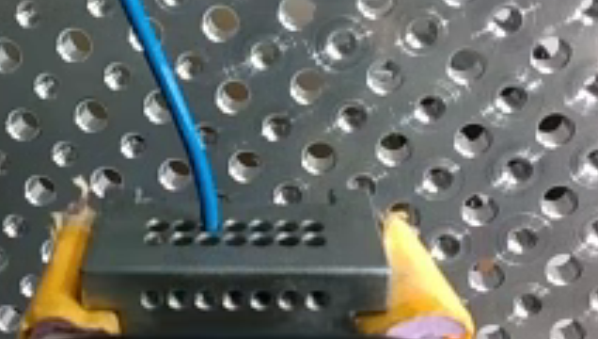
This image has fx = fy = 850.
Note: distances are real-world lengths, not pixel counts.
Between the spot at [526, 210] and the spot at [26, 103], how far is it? Approximately 13.8 cm.
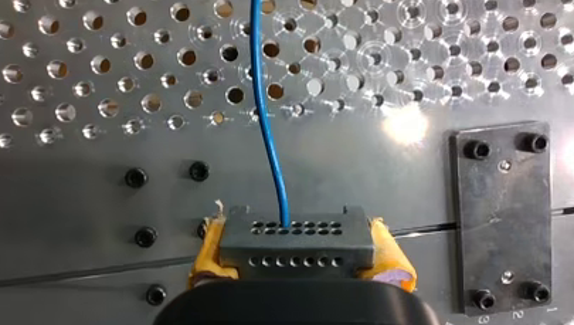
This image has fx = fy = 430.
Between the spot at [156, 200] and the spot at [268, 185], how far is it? Approximately 5.6 cm.
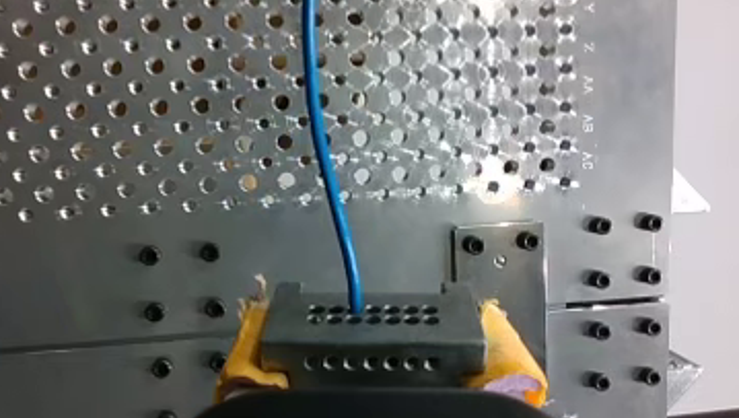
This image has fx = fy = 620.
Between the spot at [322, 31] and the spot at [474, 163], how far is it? Approximately 10.5 cm.
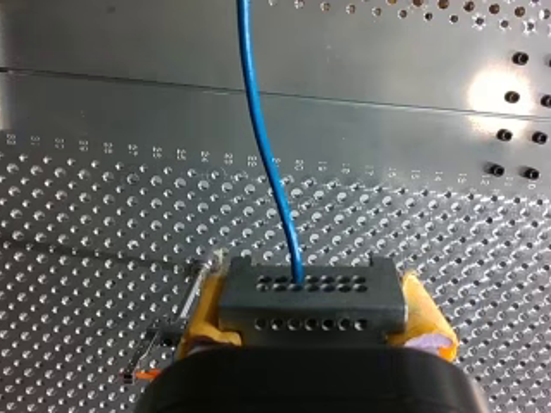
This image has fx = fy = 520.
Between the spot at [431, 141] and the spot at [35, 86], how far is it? Approximately 32.5 cm.
